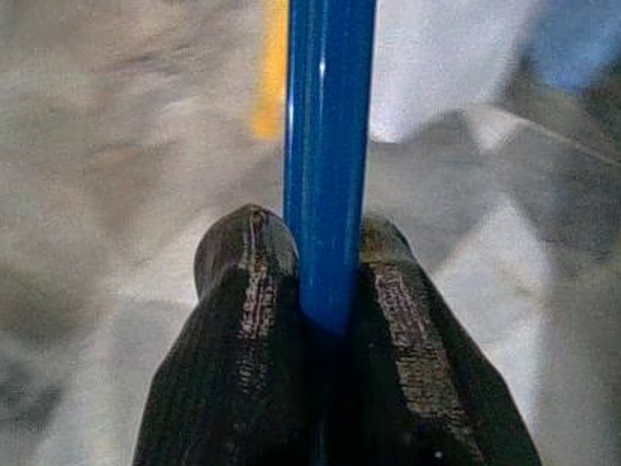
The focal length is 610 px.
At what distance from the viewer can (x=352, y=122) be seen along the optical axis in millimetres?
66

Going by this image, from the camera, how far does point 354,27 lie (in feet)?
0.212

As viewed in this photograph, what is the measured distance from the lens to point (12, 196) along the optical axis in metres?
0.820

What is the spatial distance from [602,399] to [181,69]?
76.2cm

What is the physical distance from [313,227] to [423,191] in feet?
2.899

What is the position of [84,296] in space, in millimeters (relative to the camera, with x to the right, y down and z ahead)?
(-304, 86, 807)

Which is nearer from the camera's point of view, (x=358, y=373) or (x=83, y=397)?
(x=358, y=373)

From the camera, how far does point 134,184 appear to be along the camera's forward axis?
855 mm

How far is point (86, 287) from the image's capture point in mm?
809

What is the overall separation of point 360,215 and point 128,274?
79.8cm

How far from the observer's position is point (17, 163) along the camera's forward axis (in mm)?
834

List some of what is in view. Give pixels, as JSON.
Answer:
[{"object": "blue hanger", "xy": [334, 81]}]

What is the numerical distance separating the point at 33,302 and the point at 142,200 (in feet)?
0.655

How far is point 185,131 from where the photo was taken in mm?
894

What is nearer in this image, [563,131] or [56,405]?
[56,405]

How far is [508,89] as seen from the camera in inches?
40.68

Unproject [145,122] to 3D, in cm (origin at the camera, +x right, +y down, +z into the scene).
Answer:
(-24.6, -16.4, 88.7)

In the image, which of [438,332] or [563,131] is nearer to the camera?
[438,332]
